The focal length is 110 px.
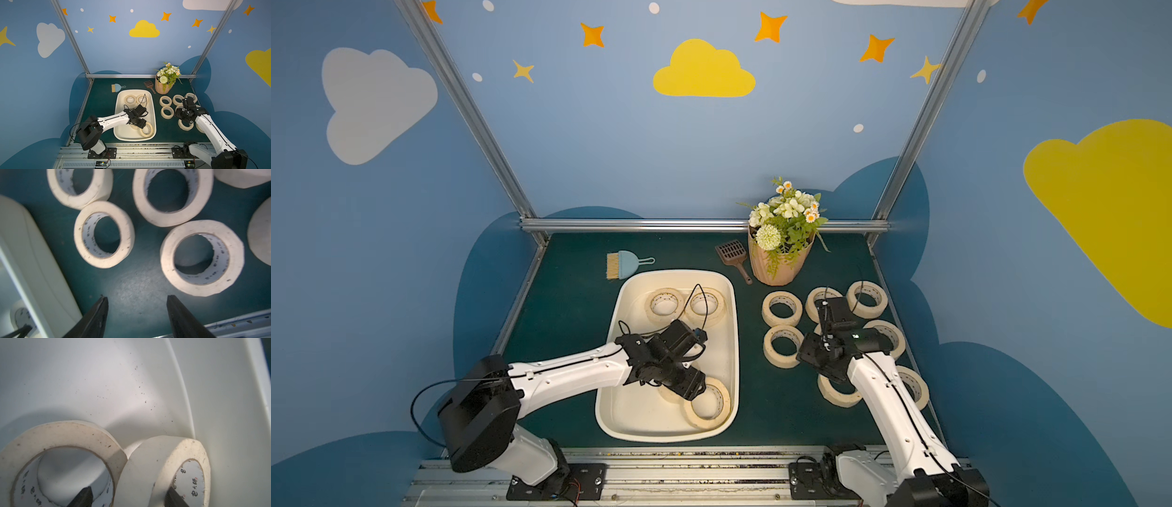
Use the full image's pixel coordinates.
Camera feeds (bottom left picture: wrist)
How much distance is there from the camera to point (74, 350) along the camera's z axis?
0.354 feet

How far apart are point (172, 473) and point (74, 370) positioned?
4.98 inches

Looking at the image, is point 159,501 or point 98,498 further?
point 98,498

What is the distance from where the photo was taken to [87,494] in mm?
86

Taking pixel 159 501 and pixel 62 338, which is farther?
pixel 62 338

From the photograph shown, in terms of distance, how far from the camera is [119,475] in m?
0.104

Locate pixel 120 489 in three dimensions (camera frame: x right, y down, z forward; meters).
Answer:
(-0.012, 0.051, 0.091)

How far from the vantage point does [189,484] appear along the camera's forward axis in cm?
14.5

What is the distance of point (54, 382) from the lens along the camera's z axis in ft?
0.350

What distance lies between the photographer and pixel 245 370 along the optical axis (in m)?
0.072

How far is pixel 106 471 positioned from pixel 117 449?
0.054 meters

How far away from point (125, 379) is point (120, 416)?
4.0 centimetres

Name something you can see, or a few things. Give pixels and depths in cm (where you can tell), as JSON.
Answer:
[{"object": "flat roll", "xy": [66, 434], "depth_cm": 8.4}, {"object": "tilted roll", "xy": [143, 469]}]

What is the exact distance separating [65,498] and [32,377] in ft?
0.412

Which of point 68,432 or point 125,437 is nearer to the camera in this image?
point 68,432

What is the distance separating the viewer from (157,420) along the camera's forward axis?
0.146 metres

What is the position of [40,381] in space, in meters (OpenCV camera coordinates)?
(-0.092, -0.038, 0.103)

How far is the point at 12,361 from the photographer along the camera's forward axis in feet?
0.310
